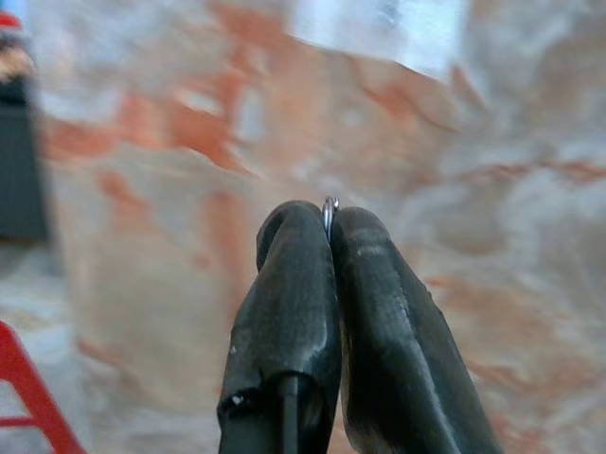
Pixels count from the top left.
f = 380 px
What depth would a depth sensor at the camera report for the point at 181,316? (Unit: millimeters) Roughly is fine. I'd estimate 324mm.
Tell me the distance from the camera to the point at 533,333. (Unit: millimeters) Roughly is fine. It's 359mm away.
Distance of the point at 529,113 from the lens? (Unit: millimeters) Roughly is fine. About 257mm.
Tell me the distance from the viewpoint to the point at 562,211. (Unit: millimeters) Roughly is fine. It's roughly 297mm from the lens.
